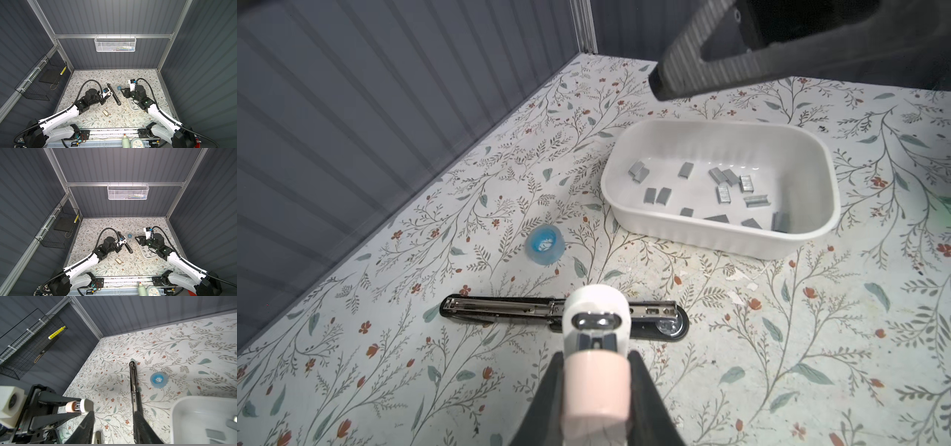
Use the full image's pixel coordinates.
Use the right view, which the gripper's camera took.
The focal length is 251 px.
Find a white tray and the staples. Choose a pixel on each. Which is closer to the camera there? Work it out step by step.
White tray: pixel (719, 241), depth ≈ 28.2 cm
Staples: pixel (729, 177), depth ≈ 35.7 cm
Depths: 28.2 < 35.7
Closer: white tray
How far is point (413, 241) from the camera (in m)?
0.414
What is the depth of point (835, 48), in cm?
8.2
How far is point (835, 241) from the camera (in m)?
0.288
